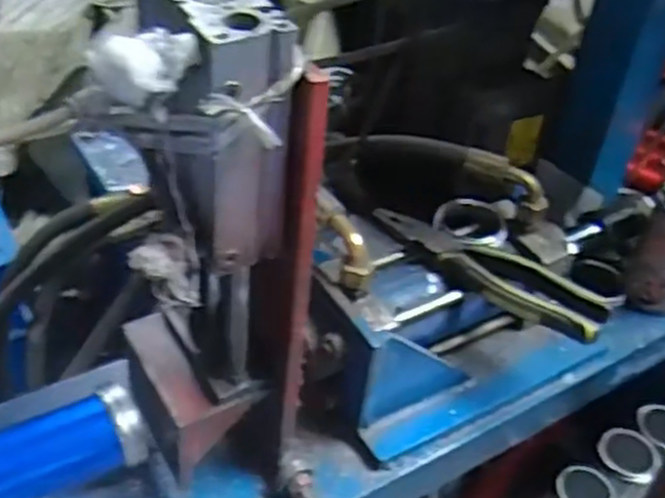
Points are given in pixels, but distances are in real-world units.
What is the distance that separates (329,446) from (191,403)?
0.139 meters

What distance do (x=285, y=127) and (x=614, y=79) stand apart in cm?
41.6

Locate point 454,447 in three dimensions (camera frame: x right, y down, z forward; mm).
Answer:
(93, 153, 595)

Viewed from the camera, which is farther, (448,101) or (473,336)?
(448,101)

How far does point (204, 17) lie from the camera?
33.6 centimetres

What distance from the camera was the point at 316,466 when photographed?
22.58 inches

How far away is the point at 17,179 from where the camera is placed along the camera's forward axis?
1226mm

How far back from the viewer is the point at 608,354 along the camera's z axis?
2.206 feet

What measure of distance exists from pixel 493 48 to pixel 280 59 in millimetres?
444

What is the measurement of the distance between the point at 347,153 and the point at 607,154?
0.267 m

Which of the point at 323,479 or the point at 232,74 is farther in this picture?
the point at 323,479

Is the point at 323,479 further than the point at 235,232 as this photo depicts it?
Yes

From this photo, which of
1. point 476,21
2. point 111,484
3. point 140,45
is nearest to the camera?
point 140,45

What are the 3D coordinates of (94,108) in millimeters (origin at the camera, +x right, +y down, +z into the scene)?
(-129, -77, 425)

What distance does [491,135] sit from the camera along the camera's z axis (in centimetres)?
73.0

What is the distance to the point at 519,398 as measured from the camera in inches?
24.22

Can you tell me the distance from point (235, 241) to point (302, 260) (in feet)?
0.136

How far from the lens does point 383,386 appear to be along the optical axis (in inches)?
22.20

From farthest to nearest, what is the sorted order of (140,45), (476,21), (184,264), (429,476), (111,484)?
(476,21) → (429,476) → (111,484) → (184,264) → (140,45)

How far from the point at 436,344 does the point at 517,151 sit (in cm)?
24.3

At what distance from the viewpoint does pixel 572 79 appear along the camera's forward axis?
724mm

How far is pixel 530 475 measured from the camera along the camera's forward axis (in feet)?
3.270

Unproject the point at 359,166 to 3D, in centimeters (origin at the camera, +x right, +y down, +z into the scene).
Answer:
(3.1, -9.3, 87.5)
